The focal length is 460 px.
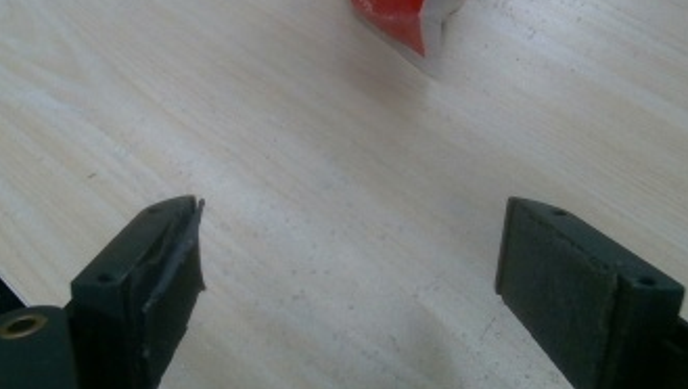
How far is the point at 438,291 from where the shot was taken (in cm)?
13.9

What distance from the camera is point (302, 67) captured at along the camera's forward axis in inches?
6.95

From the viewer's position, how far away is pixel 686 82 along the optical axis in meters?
0.192

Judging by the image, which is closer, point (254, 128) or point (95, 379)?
point (95, 379)

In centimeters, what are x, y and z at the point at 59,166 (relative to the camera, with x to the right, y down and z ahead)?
(-9.7, -1.0, 14.6)

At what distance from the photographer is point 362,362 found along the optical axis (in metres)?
0.127

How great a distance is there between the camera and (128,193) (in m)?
0.144

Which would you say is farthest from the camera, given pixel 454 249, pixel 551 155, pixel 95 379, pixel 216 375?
pixel 551 155

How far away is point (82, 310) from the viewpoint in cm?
6.1

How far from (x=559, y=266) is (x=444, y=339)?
0.058 metres

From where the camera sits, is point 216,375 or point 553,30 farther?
point 553,30

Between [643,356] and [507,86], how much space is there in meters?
0.130

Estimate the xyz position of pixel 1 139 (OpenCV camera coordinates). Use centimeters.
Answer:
(-12.0, -1.9, 14.9)

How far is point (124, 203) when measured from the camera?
14.2cm

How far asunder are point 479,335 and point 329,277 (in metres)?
0.046

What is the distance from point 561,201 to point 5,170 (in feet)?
0.615

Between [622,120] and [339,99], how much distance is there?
0.106 metres

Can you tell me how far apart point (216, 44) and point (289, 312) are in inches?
4.39

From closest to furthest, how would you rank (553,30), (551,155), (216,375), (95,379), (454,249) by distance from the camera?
(95,379)
(216,375)
(454,249)
(551,155)
(553,30)

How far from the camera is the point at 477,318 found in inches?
5.35

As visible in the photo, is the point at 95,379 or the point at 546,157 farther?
the point at 546,157

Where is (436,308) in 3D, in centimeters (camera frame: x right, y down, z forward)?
(2.7, 3.3, 13.6)

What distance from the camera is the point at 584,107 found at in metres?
0.180
